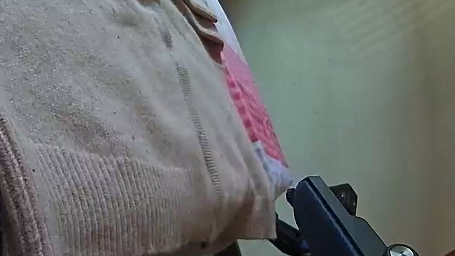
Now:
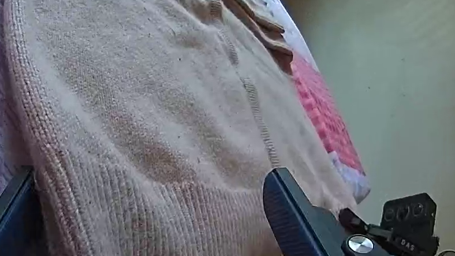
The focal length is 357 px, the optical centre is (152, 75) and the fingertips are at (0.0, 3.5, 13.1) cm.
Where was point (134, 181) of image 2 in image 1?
[73, 154]
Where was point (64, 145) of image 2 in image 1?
[6, 113]
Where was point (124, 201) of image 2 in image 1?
[63, 174]
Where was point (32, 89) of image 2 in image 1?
out of view
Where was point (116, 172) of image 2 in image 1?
[55, 143]
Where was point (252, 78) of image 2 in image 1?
[184, 63]
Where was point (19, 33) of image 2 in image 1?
out of view
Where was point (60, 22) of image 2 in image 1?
out of view
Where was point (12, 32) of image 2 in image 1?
out of view
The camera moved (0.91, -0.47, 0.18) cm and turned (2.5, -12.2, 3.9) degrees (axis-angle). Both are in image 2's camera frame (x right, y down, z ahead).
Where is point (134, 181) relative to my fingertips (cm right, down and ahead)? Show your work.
Match in image 1: (73, 154)
Lens distortion: too large to triangulate
Depth ≈ 14.9 cm
Right of the camera ≈ -0.8 cm
Down from the camera ≈ 4.6 cm
Offset = (right, down, depth) - fingertips = (-0.8, 4.6, 14.9) - (0.0, 3.5, 13.1) = (-0.8, 1.1, 1.8) cm
If I closed now, would that point be between the fingertips? maybe
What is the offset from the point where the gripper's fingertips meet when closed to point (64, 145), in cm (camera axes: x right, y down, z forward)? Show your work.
Match in image 1: (6, 113)
Lens distortion: too large to triangulate
Depth ≈ 12.1 cm
Right of the camera = (x - centre x) * depth / focal length = (64 - 152) * 12.1 / 357 = -3.0 cm
Down from the camera = (y - centre y) * depth / focal length = (145 - 75) * 12.1 / 357 = 2.4 cm
Offset = (right, down, depth) - fingertips = (-3.0, 2.4, 12.1) - (0.0, 3.5, 13.1) = (-3.0, -1.1, -1.0) cm
If I closed now, would that point be between the fingertips? maybe
